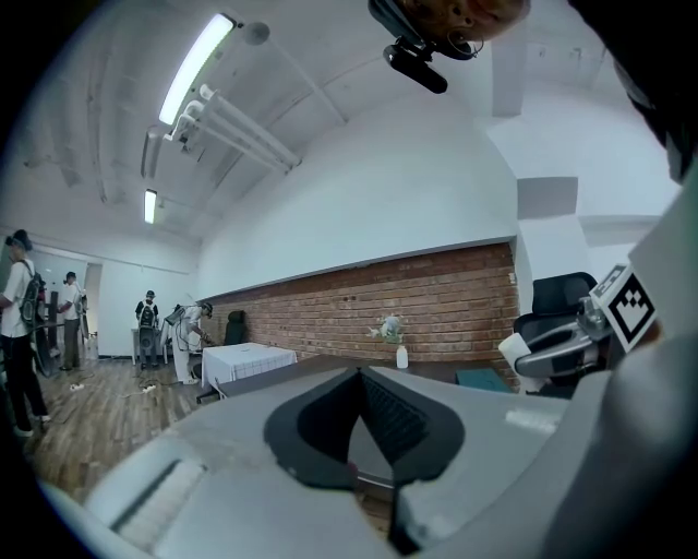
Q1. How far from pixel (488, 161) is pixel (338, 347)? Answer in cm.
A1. roughly 161.4 cm

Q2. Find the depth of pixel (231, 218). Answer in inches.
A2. roughly 91.0 in

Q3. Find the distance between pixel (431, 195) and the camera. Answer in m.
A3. roughly 0.859 m

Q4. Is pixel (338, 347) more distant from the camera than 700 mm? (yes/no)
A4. yes

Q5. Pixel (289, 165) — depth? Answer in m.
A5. roughly 1.599 m

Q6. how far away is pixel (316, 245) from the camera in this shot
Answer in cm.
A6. roughly 124.1 cm

